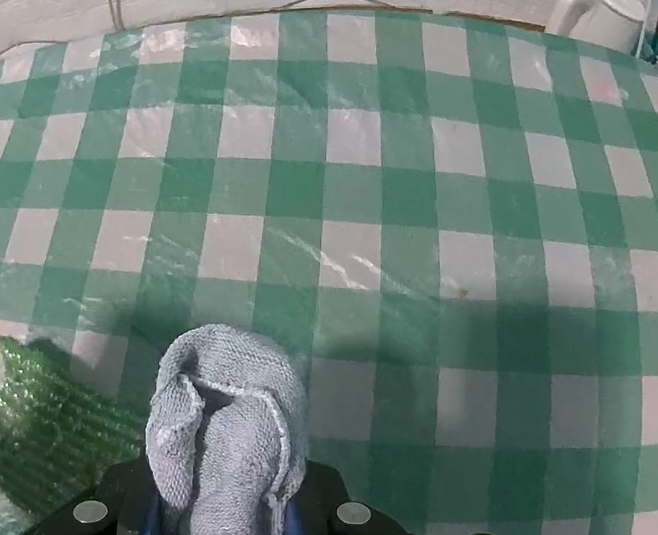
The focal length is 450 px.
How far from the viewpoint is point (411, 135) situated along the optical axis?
9.68 inches

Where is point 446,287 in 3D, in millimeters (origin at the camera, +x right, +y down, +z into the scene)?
(59, 8, 217)

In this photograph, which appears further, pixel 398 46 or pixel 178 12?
pixel 178 12

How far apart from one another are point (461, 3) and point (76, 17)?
0.771 meters

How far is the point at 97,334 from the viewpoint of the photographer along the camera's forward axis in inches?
7.89

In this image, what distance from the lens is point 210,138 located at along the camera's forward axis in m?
0.242

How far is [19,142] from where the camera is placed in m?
0.236

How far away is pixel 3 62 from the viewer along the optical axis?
0.825 ft

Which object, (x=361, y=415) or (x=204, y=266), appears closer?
(x=361, y=415)

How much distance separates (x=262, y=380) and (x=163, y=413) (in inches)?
0.88

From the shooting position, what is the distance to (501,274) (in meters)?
0.219

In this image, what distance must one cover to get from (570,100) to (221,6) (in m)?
0.732

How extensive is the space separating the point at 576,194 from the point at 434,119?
3.73 inches

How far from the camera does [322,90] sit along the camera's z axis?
0.252 m

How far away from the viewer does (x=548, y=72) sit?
0.259 m

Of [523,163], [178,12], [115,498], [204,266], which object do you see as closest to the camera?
[115,498]

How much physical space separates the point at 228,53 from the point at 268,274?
14.6 cm

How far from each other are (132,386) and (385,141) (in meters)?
0.186

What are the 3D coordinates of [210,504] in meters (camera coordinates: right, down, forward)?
(-0.023, 0.048, 0.079)

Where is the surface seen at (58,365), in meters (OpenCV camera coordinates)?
(-0.128, 0.046, 0.181)

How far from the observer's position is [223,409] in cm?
8.8

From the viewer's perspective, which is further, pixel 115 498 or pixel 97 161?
pixel 97 161

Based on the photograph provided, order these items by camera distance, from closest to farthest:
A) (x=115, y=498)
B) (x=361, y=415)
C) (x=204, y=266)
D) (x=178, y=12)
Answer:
(x=115, y=498)
(x=361, y=415)
(x=204, y=266)
(x=178, y=12)
